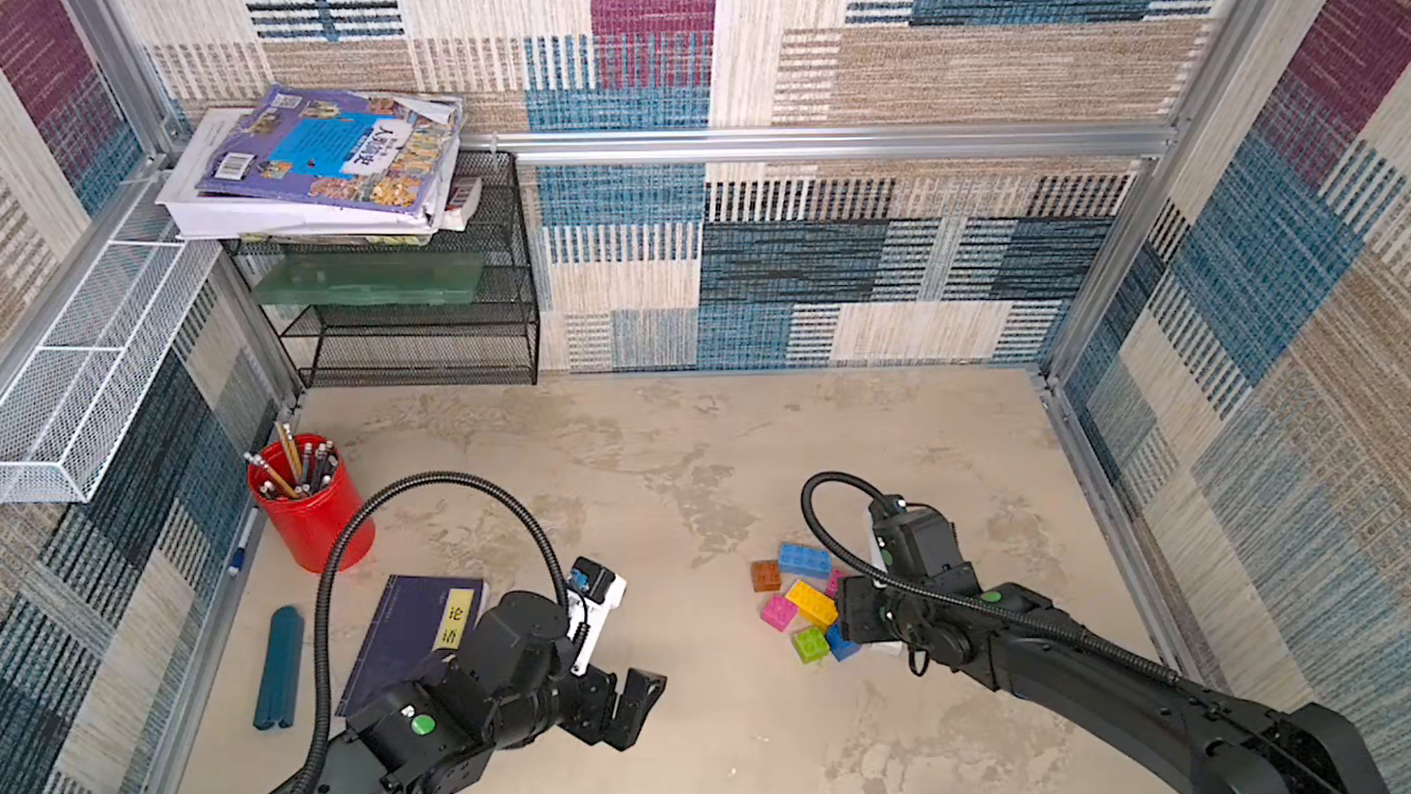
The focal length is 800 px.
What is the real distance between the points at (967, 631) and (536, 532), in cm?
35.3
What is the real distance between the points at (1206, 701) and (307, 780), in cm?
55.8
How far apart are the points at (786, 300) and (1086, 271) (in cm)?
42.0
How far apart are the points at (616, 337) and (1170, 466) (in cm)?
76.6
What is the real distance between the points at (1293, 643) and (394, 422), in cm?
112.8
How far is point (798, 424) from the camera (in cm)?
118.6
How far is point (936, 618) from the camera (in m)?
0.672
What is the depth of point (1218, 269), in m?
0.926
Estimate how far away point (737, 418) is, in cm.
119.1
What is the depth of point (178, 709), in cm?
96.9
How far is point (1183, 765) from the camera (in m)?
0.478
